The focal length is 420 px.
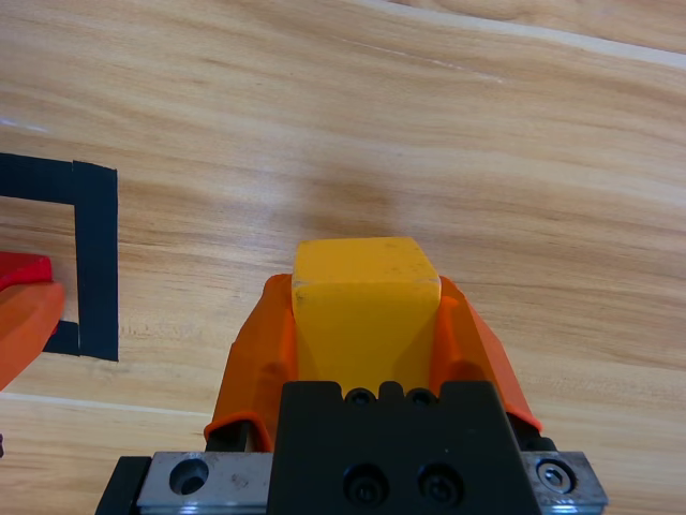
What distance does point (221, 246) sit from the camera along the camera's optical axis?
0.678ft

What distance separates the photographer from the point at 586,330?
0.232 meters

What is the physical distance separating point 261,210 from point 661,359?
0.242 meters

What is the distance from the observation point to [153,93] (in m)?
0.183

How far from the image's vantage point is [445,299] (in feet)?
0.405

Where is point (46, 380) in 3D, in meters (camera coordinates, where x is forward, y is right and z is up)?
(0.227, -0.162, -0.062)

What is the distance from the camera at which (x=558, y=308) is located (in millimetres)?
227

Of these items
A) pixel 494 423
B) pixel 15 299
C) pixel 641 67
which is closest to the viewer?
pixel 494 423

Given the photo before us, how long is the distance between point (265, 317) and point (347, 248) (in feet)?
0.124

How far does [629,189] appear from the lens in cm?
20.7

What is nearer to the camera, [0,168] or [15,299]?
[15,299]

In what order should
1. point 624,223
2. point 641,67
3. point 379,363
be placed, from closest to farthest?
point 379,363
point 641,67
point 624,223

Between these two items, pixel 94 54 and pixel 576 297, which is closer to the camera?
pixel 94 54

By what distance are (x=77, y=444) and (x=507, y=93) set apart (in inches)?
11.68

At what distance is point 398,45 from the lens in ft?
0.593

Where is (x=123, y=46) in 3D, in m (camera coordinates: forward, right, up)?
(0.176, -0.093, 0.093)

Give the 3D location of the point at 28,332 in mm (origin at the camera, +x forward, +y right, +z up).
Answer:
(168, -127, -26)

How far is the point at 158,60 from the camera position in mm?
179

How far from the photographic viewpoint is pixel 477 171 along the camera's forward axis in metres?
0.200

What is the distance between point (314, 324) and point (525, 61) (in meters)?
0.154

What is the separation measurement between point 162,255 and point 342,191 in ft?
0.309

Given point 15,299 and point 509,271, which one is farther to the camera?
point 509,271

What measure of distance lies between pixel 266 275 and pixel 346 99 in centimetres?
9.2
